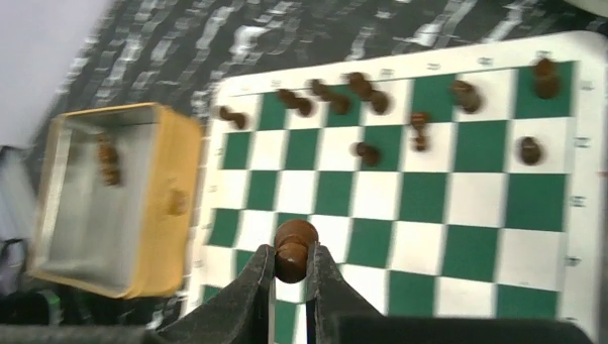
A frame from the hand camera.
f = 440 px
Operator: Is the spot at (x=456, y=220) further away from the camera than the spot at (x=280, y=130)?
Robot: No
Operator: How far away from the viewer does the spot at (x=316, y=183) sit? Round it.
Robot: 14 inches
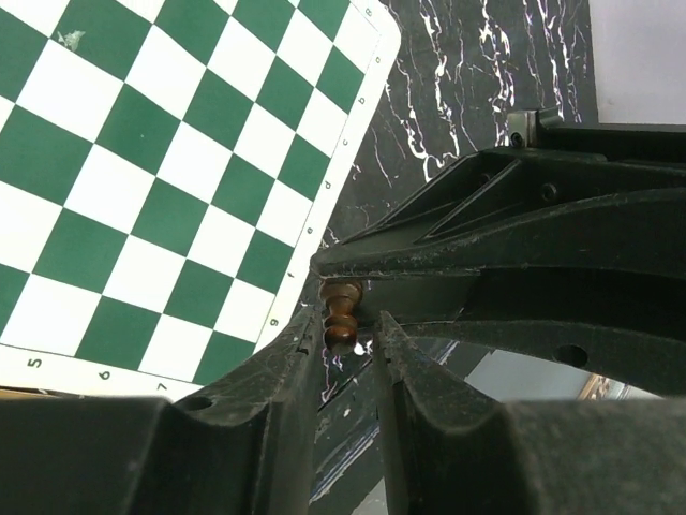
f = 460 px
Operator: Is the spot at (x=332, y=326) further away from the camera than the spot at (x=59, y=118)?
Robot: No
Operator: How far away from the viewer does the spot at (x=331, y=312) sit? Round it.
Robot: 6 inches
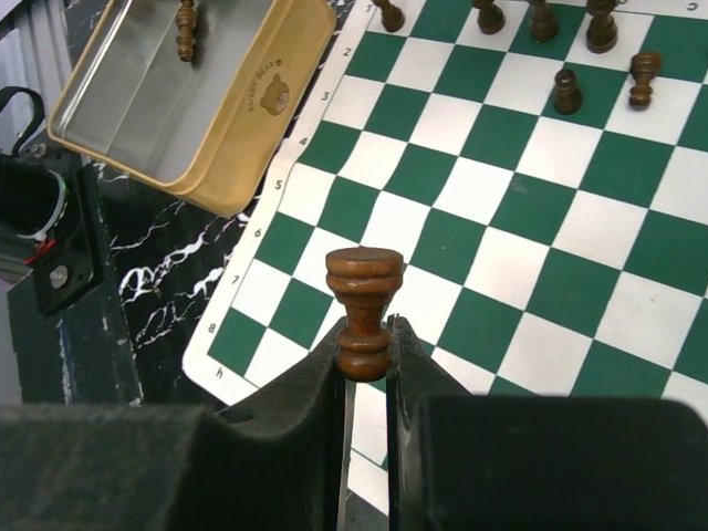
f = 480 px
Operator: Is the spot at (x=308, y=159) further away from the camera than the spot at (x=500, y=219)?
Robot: Yes
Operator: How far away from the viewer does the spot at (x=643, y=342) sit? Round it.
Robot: 9 inches
